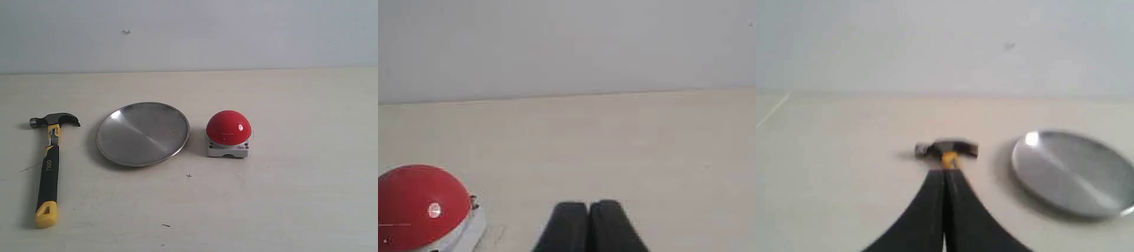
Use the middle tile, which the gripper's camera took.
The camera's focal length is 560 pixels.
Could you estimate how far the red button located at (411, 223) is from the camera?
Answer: From where the picture was taken, the red button located at (411, 223) is about 409 mm away.
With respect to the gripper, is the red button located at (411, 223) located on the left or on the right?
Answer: To line up with the red button located at (411, 223), the gripper must shift left.
